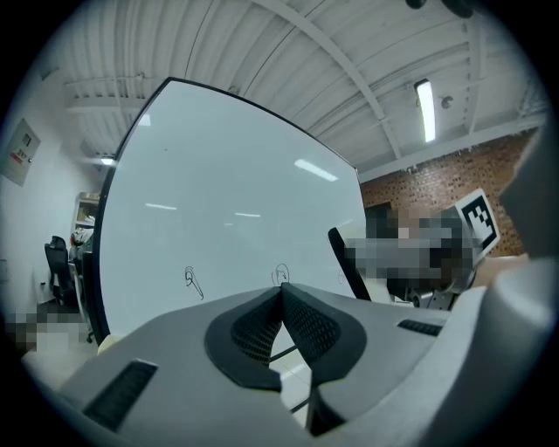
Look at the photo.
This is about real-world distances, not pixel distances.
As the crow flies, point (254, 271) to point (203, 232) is 15.0 centimetres.
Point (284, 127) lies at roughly 47.0 centimetres from the camera.
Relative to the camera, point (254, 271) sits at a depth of 30.7 centimetres.
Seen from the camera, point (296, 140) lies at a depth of 49.9 centimetres.
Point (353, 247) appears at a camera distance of 11.7 centimetres.
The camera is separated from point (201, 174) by 26.8 centimetres.
